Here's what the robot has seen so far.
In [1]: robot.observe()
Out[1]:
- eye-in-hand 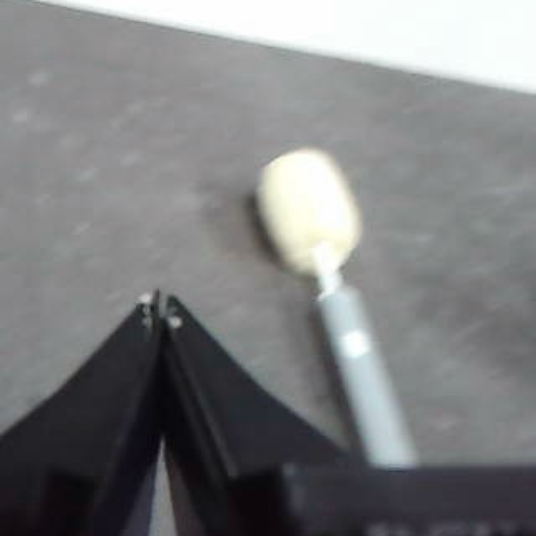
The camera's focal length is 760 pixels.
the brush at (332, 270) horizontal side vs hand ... right
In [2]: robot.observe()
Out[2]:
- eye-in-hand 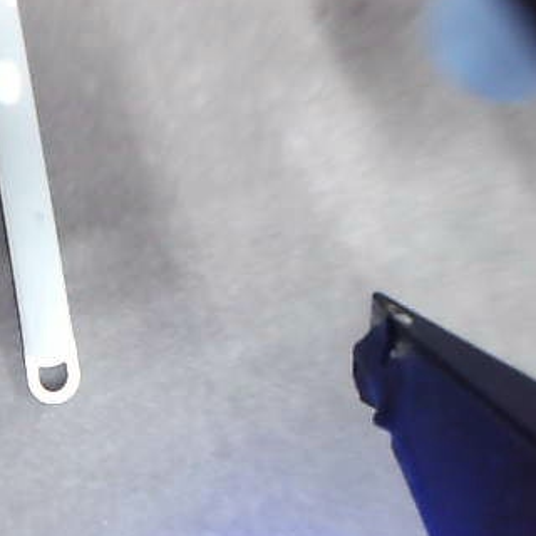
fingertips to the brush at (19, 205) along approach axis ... 15.6 cm
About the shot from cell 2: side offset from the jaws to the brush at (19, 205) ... left by 5.5 cm
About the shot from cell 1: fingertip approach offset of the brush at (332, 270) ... 26.6 cm
